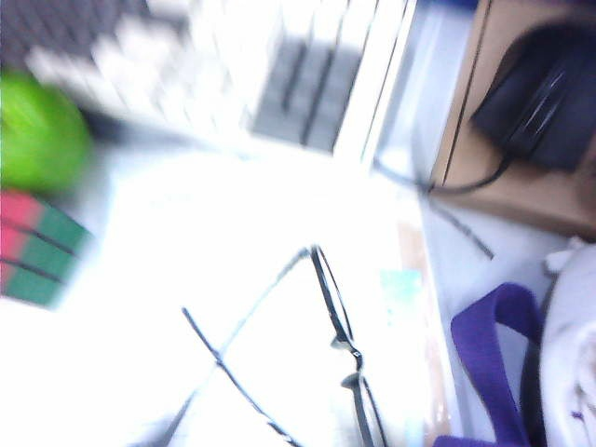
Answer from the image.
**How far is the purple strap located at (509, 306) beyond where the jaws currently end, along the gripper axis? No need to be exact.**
approx. 13 cm

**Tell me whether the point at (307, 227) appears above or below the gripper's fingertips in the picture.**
above

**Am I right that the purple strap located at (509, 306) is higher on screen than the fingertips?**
yes

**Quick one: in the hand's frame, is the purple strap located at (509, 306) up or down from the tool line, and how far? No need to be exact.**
down by 9 cm

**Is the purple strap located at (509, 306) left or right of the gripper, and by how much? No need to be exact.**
right by 13 cm

